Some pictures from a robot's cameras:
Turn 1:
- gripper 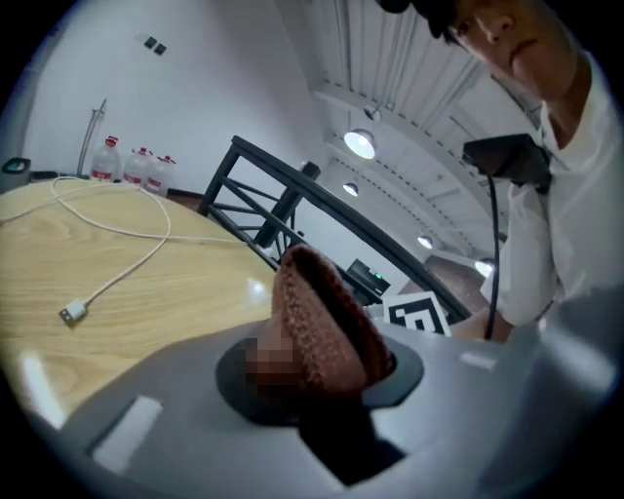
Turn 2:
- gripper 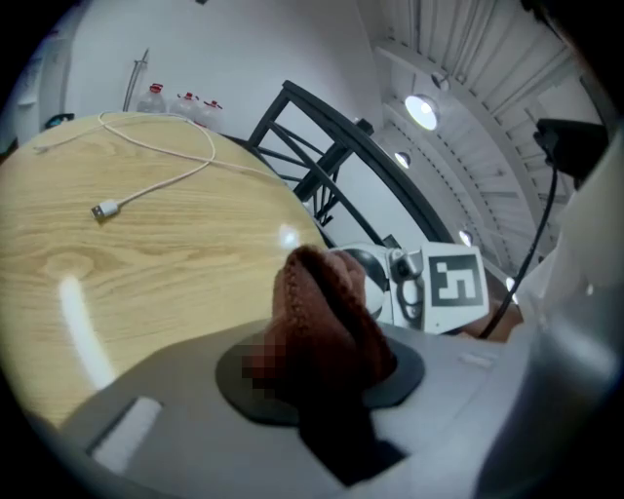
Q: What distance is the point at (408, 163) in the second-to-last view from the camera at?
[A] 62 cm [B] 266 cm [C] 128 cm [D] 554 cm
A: [B] 266 cm
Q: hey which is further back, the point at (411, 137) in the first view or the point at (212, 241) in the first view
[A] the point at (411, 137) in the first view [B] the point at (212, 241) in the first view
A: [A] the point at (411, 137) in the first view
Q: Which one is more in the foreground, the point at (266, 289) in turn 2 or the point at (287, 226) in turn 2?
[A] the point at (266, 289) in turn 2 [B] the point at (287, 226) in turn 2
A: [A] the point at (266, 289) in turn 2
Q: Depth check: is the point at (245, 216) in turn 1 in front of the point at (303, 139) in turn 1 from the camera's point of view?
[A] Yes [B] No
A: [A] Yes
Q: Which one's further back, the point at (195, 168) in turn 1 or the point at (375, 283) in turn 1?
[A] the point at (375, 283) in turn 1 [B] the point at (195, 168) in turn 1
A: [A] the point at (375, 283) in turn 1
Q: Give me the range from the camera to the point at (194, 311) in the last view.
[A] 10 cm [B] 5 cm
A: [A] 10 cm
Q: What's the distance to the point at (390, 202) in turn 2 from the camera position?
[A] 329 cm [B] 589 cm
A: [A] 329 cm
